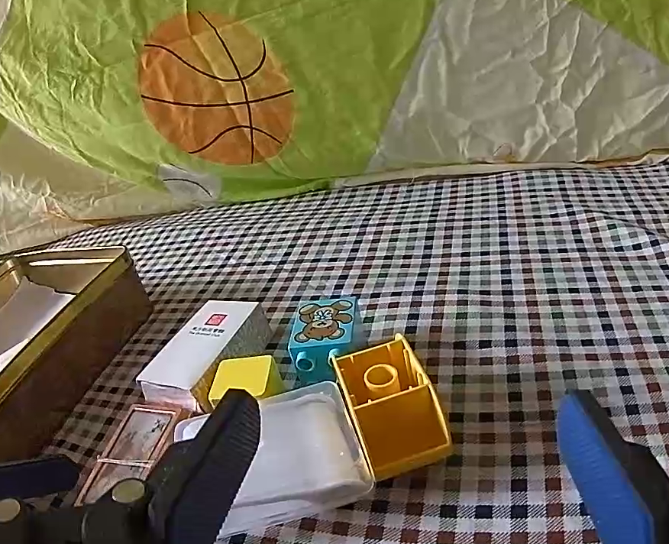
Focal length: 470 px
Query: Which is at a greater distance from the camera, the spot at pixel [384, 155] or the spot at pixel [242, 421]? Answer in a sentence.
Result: The farther one is the spot at pixel [384, 155].
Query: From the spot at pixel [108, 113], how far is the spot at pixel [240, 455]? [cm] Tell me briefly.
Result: Looks like 44.3 centimetres.
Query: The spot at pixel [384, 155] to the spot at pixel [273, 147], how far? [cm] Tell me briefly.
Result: About 10.5 centimetres apart.
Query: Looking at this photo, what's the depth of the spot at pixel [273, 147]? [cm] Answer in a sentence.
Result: The depth is 43.0 centimetres.
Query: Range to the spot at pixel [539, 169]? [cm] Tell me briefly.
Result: 40.6 centimetres from the camera.
